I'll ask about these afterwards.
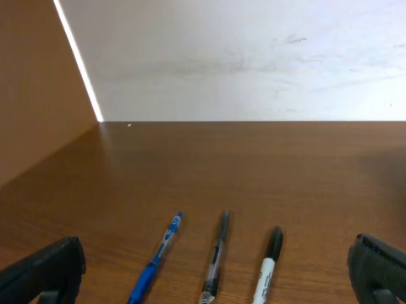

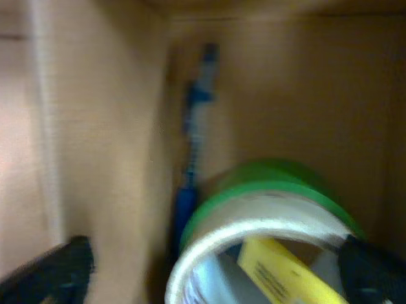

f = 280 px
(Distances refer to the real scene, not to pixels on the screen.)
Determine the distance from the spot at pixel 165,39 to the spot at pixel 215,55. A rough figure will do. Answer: 3 cm
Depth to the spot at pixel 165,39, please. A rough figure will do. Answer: 17 cm
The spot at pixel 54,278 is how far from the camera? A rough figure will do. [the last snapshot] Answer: 8 cm
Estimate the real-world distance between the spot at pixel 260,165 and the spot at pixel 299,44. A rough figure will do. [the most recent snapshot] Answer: 7 cm
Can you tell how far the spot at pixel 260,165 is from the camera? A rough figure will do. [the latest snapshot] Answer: 16 cm
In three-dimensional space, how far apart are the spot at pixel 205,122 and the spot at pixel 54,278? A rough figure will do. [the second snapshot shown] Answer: 12 cm
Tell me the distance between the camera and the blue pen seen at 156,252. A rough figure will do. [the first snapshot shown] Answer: 32 cm
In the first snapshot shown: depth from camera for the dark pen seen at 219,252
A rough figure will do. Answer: 30 cm
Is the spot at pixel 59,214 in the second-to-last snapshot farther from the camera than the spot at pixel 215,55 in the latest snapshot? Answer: yes
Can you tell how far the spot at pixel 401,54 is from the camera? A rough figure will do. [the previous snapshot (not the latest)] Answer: 47 cm
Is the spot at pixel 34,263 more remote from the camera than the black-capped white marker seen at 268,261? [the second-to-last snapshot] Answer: no
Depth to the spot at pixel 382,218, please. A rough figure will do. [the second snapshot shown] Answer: 16 cm
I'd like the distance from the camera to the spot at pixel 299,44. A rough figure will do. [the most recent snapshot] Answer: 15 cm
